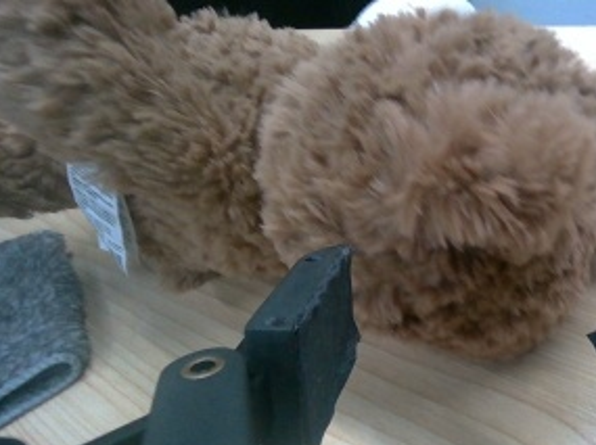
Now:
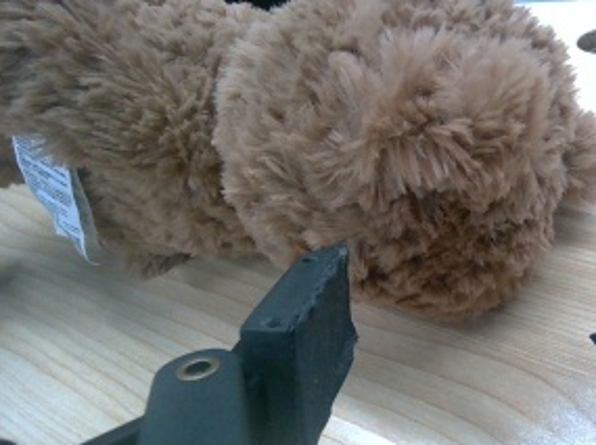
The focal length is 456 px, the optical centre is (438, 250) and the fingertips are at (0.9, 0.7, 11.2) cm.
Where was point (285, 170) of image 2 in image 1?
[325, 214]
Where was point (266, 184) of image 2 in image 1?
[306, 226]
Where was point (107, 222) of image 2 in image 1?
[148, 239]
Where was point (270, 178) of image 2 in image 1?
[310, 220]
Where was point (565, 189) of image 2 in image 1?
out of view
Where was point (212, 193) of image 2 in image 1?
[250, 221]
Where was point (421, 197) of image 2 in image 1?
[461, 251]
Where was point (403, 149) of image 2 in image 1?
[446, 206]
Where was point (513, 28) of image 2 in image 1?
[560, 77]
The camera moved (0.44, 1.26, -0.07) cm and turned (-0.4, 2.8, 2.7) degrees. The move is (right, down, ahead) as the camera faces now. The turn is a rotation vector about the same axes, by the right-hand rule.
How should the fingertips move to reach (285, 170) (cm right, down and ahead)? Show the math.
Same point in image 1: (325, 214)
Lens distortion: small
With the camera's turn undone = (325, 214) rotated by (0.4, -2.8, -2.7) degrees = (299, 216)
Parallax in y = 216 - 170 = 46 px
Pixels from centre = 216 - 250 = -34 px
Depth = (focal length · move down - pixels from centre · move ahead) / parallax = (456 · 1.26 - (-34) · (-0.07)) / 46 = (574.56 - 2.38) / 46 = 572.18 / 46 = 12.4 cm
Right of the camera = (x - centre x) · depth / focal length = (285 - 438) · 12.4 / 456 = -4.2 cm
Down from the camera = (y - centre y) · depth / focal length = (170 - 250) · 12.4 / 456 = -2.2 cm
Offset = (right, down, depth) - fingertips = (-4.2, -2.2, 12.4) - (0.9, 0.7, 11.2) = (-5.1, -2.9, 1.2) cm
Between the fingers? no
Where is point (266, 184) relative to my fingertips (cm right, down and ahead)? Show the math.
Same point in image 1: (306, 226)
Lens distortion: small
With the camera's turn undone = (306, 226) rotated by (0.4, -2.8, -2.7) degrees = (280, 229)
Parallax in y = 229 - 184 = 45 px
Pixels from centre = 229 - 250 = -21 px
Depth = (focal length · move down - pixels from centre · move ahead) / parallax = (456 · 1.26 - (-21) · (-0.07)) / 45 = (574.56 - 1.47) / 45 = 573.09 / 45 = 12.7 cm
Right of the camera = (x - centre x) · depth / focal length = (266 - 438) · 12.7 / 456 = -4.8 cm
Down from the camera = (y - centre y) · depth / focal length = (184 - 250) · 12.7 / 456 = -1.8 cm
Offset = (right, down, depth) - fingertips = (-4.8, -1.8, 12.7) - (0.9, 0.7, 11.2) = (-5.7, -2.5, 1.5) cm
Between the fingers? no
